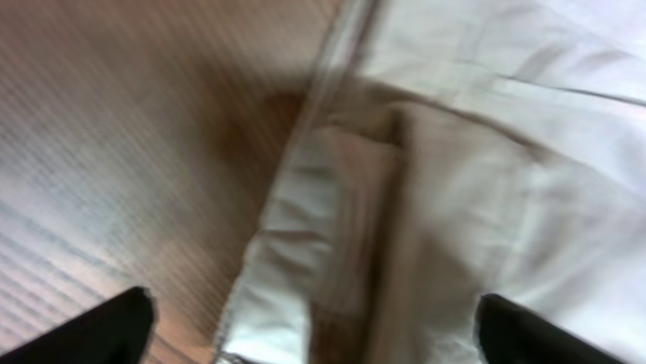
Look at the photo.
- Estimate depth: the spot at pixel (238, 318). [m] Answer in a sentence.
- I'd say 0.169 metres.
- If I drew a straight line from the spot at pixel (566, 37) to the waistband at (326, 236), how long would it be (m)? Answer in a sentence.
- It comes to 0.140 metres.
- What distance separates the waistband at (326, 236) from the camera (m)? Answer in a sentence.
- The waistband at (326, 236) sits about 0.160 metres away.
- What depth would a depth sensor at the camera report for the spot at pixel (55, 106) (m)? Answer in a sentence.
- The depth is 0.122 metres.
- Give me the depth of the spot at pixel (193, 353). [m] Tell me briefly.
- 0.173 metres from the camera.
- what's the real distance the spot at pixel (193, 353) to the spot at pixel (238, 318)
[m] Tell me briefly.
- Around 0.031 metres.
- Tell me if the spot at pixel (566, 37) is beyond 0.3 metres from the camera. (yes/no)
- No
